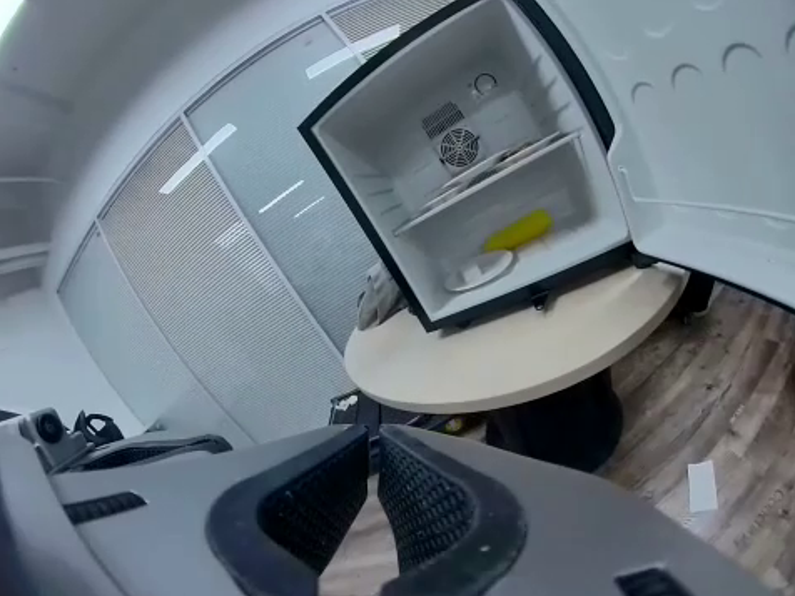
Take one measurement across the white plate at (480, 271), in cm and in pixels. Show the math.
True span: about 15.3 cm
Opposite edges: (444, 286), (513, 255)
Apparent span = sqrt((513 - 444)^2 + (286 - 255)^2) = 76 px
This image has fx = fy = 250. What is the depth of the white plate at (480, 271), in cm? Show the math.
Depth = focal length * true span / apparent span = 250 * 15.3 / 76 = 50.3 cm
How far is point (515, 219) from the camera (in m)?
0.51
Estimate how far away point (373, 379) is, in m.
0.51
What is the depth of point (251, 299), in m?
1.53
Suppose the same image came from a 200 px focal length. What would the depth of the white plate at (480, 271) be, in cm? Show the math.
Depth = focal length * true span / apparent span = 200 * 15.3 / 76 = 40.3 cm
